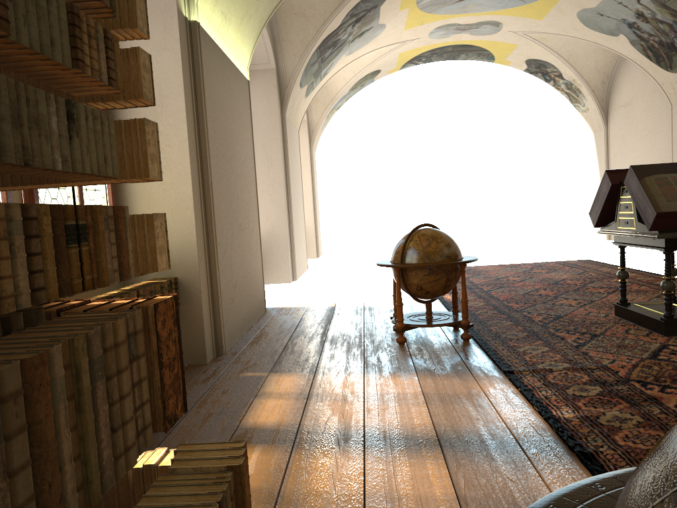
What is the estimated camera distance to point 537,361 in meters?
5.91

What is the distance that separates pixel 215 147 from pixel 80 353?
19.0 ft

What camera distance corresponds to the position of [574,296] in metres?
9.76

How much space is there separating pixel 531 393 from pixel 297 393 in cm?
207

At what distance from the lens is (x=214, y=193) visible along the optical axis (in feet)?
23.7

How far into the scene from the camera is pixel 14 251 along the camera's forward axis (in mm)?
1609

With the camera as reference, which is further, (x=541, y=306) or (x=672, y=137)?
(x=672, y=137)

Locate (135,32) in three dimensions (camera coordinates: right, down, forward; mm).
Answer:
(-899, -1036, 2600)

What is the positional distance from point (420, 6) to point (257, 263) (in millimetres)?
10461

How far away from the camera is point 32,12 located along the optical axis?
5.80 feet

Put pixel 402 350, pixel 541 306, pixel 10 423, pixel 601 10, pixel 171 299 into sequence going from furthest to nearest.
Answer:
pixel 601 10
pixel 541 306
pixel 402 350
pixel 171 299
pixel 10 423

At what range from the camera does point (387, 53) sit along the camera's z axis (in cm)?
2028

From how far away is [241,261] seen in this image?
28.1ft

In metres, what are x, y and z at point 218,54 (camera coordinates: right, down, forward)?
(-1.61, -2.84, 7.87)

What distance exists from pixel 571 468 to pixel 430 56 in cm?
2126

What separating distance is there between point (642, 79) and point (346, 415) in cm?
1886

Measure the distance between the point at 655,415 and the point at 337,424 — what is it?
2.33 meters

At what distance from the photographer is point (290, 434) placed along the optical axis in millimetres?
4397

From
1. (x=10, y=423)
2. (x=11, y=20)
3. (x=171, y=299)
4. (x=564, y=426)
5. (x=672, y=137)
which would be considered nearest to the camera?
(x=10, y=423)

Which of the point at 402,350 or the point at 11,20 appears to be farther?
the point at 402,350

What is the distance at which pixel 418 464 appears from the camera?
12.4ft

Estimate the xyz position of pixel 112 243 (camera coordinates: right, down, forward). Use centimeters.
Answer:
(-87, -9, 225)

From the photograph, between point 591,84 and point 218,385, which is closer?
point 218,385
